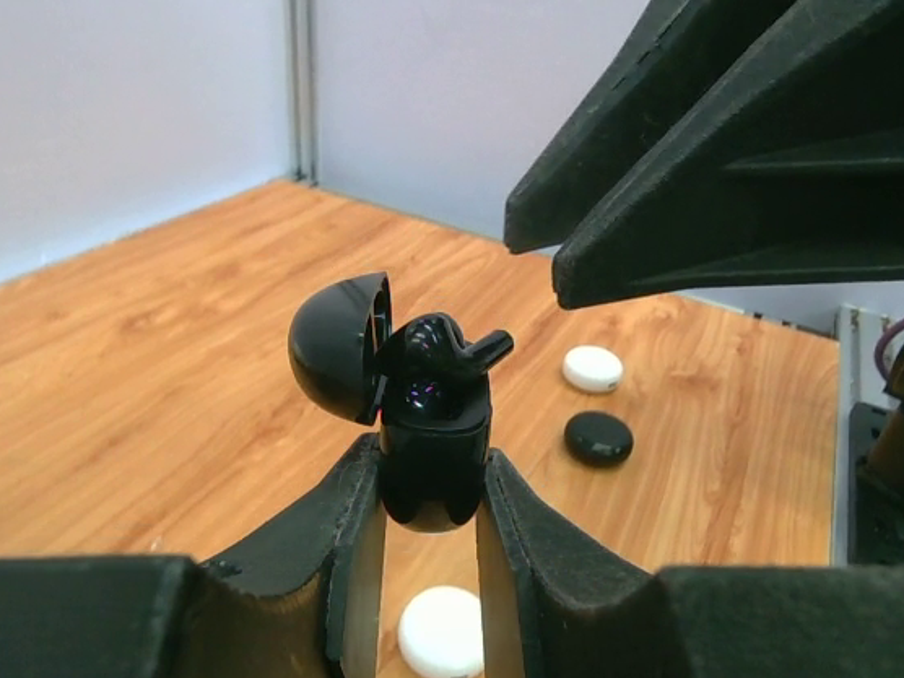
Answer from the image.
[request] Please work out how wide the black puck at (599,439) is.
[reply] It's about 0.047 m across.
[request] Work out how far the black puck at (599,439) is from the camera's viewpoint.
[reply] About 0.442 m from the camera.
